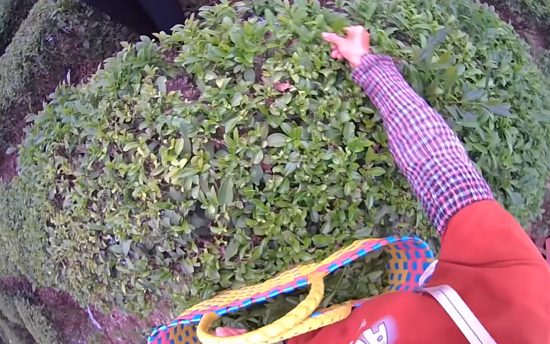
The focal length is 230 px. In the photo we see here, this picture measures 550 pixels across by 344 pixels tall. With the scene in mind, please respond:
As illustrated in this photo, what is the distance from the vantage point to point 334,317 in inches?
7.57

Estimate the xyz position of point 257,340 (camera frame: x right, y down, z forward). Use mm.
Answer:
(-16, 138, 155)

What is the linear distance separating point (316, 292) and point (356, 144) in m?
0.26

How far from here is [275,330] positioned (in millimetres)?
160

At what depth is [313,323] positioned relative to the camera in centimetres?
17.8

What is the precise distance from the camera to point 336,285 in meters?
0.37

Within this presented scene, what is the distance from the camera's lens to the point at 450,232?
17.5 cm

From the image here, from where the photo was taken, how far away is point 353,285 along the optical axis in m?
0.37

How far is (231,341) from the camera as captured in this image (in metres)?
0.16

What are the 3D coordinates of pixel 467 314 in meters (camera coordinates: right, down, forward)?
(0.142, 0.103, 0.101)

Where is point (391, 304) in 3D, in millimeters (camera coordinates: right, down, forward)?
(130, 147, 205)

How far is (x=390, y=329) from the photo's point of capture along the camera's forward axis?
17.7 cm

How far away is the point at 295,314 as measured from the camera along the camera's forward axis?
0.570 feet

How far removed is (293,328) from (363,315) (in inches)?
4.51

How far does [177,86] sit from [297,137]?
1218mm
